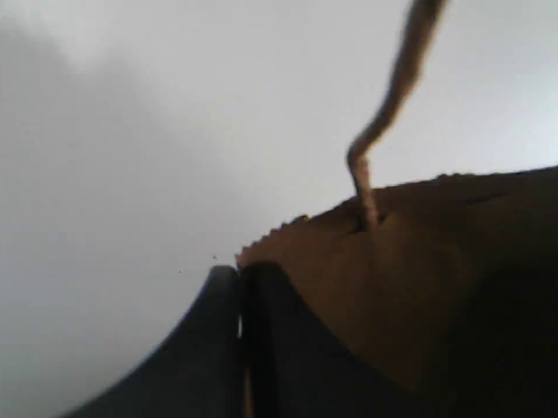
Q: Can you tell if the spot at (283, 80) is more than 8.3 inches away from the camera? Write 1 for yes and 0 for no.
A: 1
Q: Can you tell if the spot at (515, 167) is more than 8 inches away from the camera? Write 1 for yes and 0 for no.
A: 1
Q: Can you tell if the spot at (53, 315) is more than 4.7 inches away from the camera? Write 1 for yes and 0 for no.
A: 1
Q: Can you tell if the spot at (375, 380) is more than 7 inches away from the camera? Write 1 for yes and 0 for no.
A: 0
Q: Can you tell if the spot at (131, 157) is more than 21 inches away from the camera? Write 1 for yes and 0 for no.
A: 0
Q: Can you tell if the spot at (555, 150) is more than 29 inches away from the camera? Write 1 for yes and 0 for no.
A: 0
